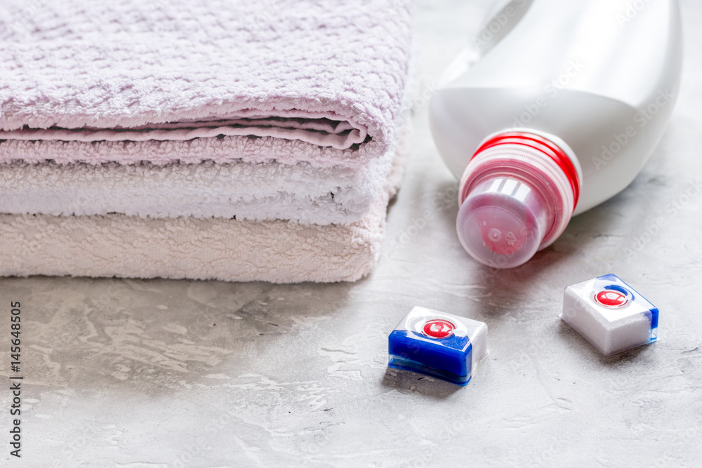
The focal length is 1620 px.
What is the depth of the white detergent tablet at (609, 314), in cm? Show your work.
Edge pixels: (573, 284), (644, 344)
Actual size ≈ 4.4 cm
Size in the image = √((644 - 573)² + (344 - 284)²) = 93 px
Distance from the camera = focal length × actual size / size in the image = 1620 × 4.4 / 93 = 76.6 cm
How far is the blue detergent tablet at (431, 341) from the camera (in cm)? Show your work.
Edge pixels: (390, 332), (483, 356)
Actual size ≈ 4.5 cm
Size in the image = √((483 - 390)² + (356 - 332)²) = 96 px
Distance from the camera = focal length × actual size / size in the image = 1620 × 4.5 / 96 = 75.9 cm
